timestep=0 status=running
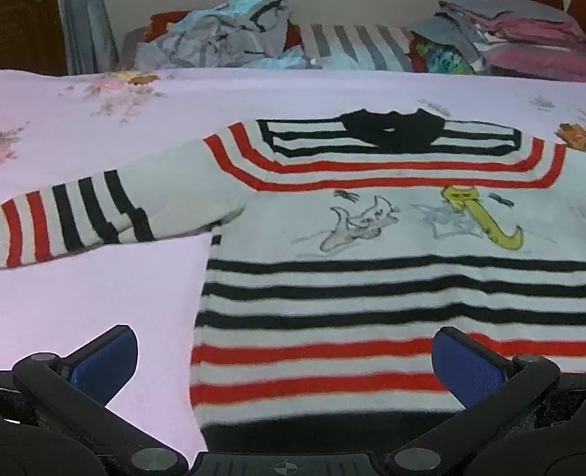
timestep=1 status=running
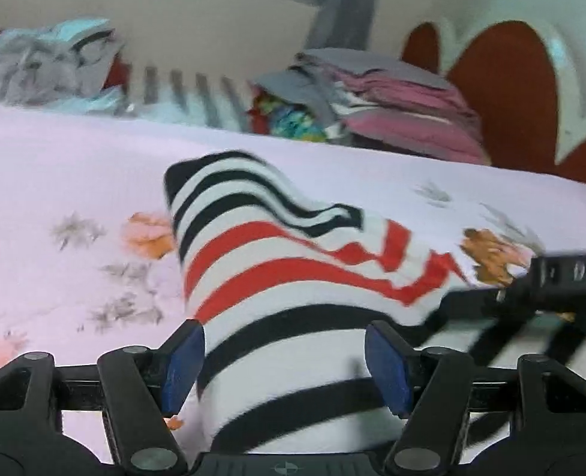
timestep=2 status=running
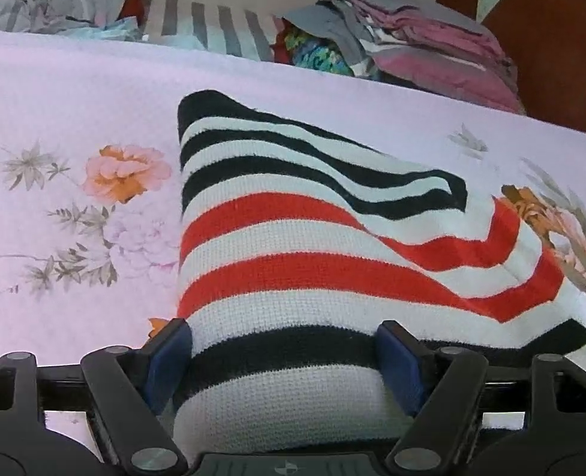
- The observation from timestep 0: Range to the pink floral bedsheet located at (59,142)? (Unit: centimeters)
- 60.2 centimeters
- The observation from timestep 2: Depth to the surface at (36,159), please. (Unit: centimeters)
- 26.0 centimeters
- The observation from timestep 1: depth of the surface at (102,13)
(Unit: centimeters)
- 148.2 centimeters
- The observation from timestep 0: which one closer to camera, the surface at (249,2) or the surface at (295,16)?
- the surface at (249,2)
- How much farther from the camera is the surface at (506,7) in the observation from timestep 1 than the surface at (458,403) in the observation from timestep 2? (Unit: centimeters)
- 128.0 centimeters
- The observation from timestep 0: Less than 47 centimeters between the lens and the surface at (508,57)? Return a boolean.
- false
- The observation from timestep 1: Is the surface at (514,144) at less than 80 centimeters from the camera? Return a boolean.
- false
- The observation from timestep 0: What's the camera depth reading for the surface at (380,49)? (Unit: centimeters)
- 166.8 centimeters
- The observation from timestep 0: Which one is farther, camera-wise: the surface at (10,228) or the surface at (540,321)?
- the surface at (10,228)
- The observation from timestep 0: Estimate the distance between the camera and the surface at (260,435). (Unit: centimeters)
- 30.0 centimeters
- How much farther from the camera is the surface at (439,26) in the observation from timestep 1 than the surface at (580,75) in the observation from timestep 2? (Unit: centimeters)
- 61.7 centimeters
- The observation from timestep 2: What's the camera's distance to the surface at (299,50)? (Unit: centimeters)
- 120.5 centimeters
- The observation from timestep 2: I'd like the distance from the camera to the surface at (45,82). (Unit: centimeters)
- 33.0 centimeters
